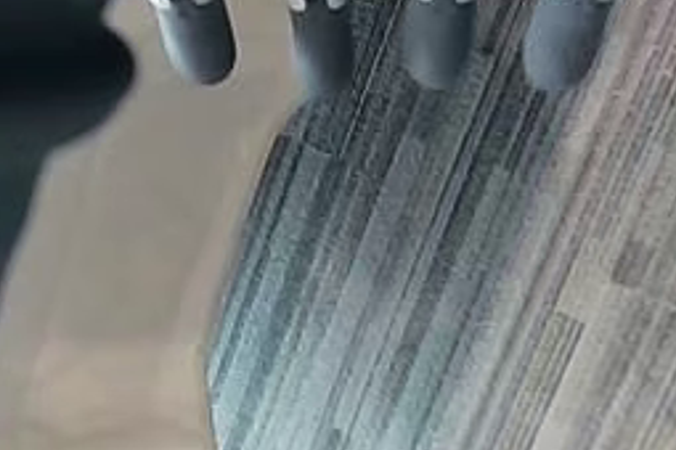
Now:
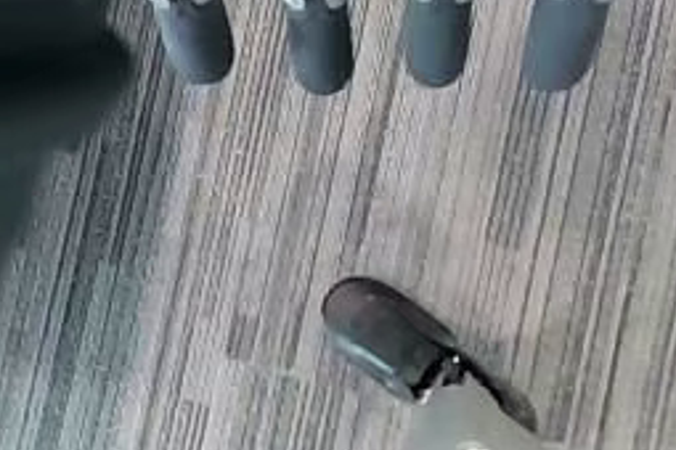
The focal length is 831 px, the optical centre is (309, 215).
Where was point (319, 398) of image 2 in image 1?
out of view
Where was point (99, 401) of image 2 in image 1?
[473, 295]
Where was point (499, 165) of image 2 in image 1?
out of view
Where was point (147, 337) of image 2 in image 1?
[531, 244]
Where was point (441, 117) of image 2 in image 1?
out of view
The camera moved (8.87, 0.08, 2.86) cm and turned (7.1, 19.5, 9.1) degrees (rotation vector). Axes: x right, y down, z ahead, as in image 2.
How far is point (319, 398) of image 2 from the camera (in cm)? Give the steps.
Same point in image 1: out of view, so can't triangulate
Depth ~ 65.2 cm
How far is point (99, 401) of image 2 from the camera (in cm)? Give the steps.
Same point in image 1: (473, 295)
Lens distortion: small
Without the rotation = (473, 295) rotated by (-7.1, -19.5, -9.1) degrees = (208, 395)
Parallax in x = 208 - 99 = 109 px
Pixels from centre = 208 - 309 = -101 px
Depth = (focal length * move right - pixels from centre * move ahead) / parallax = (831 * 8.87 - (-101) * 2.86) / 109 = (7370.97 - (-288.86)) / 109 = 7659.83 / 109 = 70.3 cm
